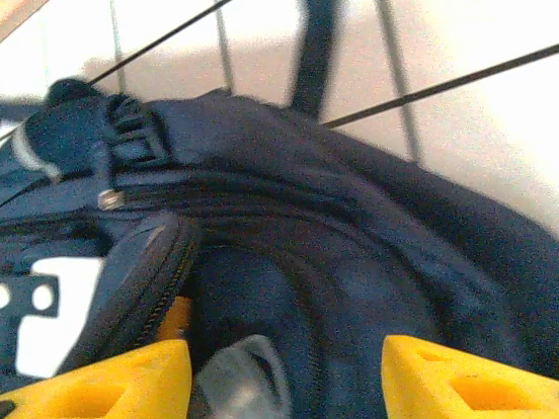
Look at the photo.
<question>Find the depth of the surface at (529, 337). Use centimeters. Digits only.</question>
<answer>15.4</answer>
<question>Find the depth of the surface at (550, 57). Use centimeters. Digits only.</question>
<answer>16.4</answer>
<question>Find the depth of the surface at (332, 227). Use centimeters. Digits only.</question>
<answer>17.1</answer>
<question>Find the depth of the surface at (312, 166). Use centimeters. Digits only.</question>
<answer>17.6</answer>
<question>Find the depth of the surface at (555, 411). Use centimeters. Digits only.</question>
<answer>5.9</answer>
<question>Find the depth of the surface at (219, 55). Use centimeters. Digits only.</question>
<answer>25.5</answer>
